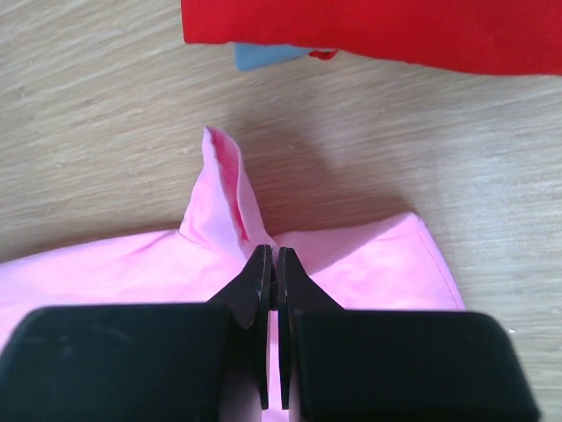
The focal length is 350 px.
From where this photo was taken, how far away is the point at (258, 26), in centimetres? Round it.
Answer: 19
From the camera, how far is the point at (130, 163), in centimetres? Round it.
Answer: 34
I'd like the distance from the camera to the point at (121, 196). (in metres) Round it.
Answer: 0.36
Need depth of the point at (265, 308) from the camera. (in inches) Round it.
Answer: 3
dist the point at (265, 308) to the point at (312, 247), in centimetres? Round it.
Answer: 20
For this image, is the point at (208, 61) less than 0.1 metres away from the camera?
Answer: no
